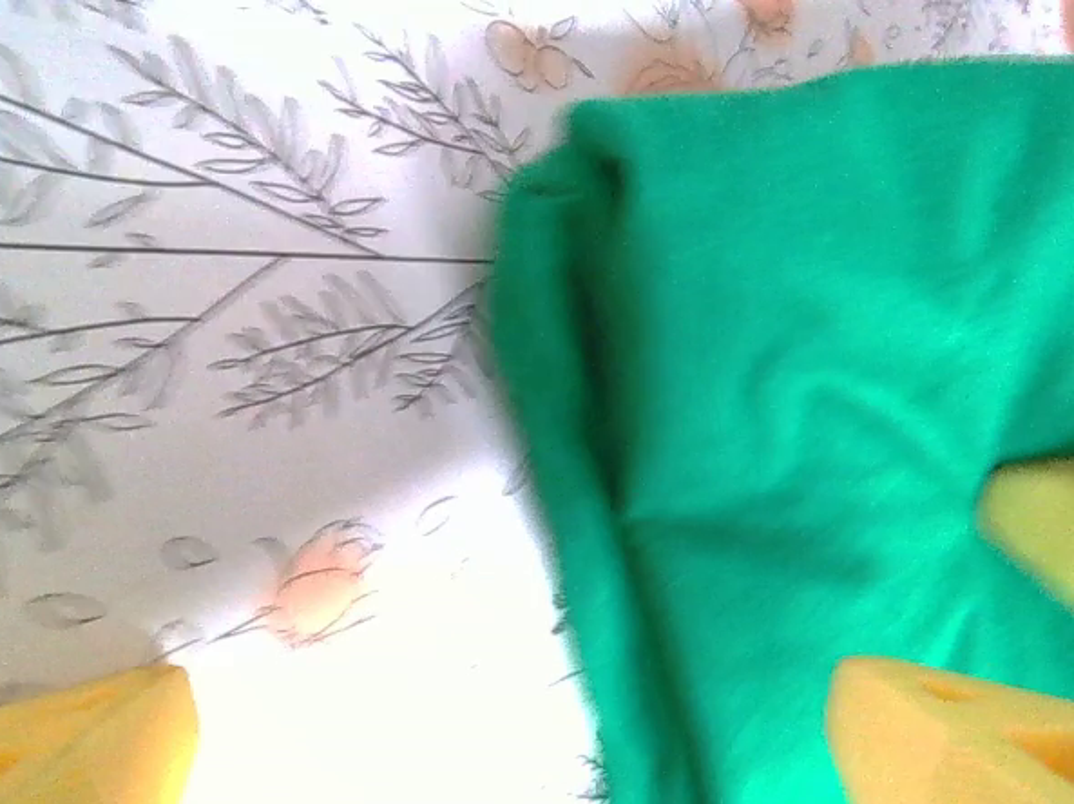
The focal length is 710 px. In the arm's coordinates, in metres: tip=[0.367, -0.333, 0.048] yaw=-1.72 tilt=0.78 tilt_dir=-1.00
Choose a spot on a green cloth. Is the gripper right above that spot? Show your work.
Green cloth: at (781, 308)
Where the gripper would land: (411, 649)
Error right in the image ≈ 0.054 m
Error up in the image ≈ 0.057 m
Image right, in the arm's axes = (cos(yaw), sin(yaw)) = (cos(-1.72), sin(-1.72)) = (-0.149, -0.989)
Image up, in the arm's axes = (-sin(yaw), cos(yaw)) = (0.989, -0.149)
Move = error right × image right + error up × image up = 0.054 × (-0.149, -0.989) + 0.057 × (0.989, -0.149) = (0.048, -0.062) m
Target = tip + move = (0.367, -0.333) + (0.048, -0.062) = (0.415, -0.395) m
Distance to move = √(0.048² + (-0.062)²) = 0.078 m
Lined up (within 0.02 m)? 0.078 ≥ 0.02, so no
